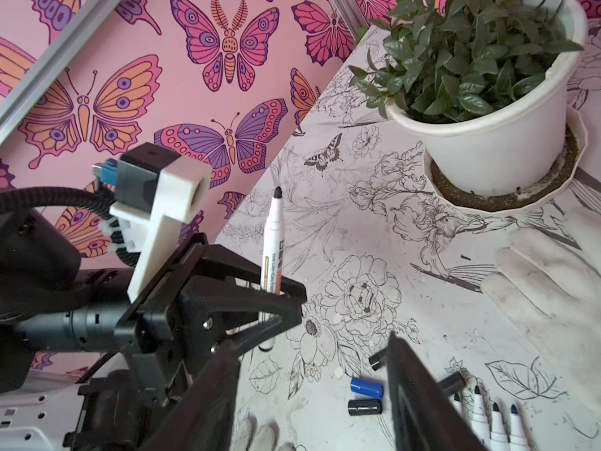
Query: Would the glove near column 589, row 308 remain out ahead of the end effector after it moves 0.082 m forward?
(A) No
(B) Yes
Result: B
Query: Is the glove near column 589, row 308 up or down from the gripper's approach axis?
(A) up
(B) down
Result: B
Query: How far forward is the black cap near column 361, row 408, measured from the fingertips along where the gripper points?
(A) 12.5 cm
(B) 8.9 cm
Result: A
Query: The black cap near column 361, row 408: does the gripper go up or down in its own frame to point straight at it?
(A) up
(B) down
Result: B
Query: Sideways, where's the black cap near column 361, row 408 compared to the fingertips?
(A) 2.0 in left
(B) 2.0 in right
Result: B
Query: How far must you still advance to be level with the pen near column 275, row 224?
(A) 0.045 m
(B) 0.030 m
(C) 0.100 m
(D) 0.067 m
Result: C
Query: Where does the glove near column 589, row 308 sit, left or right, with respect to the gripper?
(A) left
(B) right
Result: B
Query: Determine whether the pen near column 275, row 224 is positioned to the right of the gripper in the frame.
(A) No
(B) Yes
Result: A
